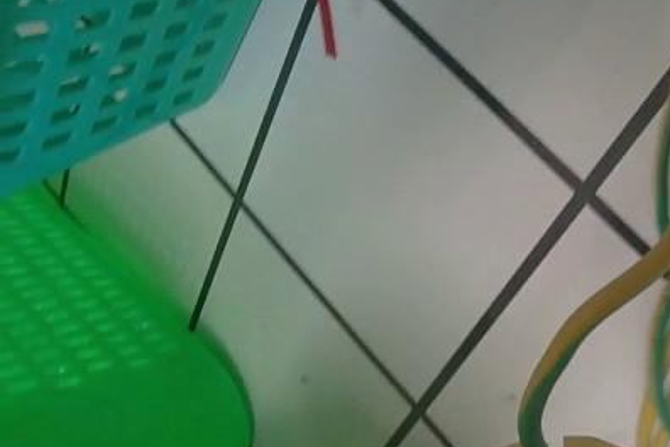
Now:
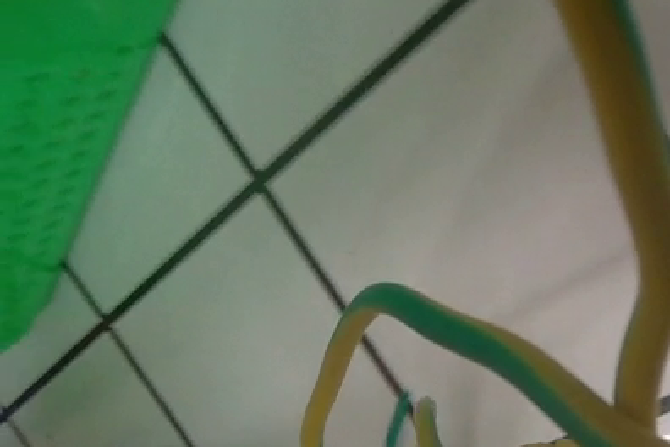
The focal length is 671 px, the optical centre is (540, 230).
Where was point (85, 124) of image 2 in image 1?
out of view
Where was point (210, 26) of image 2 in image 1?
out of view
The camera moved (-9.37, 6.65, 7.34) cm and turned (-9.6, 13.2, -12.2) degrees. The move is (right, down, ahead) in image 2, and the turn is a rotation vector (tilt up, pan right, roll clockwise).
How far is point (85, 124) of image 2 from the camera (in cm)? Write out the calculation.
Same point in image 1: out of view, so can't triangulate
Estimated depth ≈ 16.6 cm
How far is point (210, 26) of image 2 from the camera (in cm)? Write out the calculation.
Same point in image 1: out of view, so can't triangulate
Estimated depth ≈ 17.1 cm
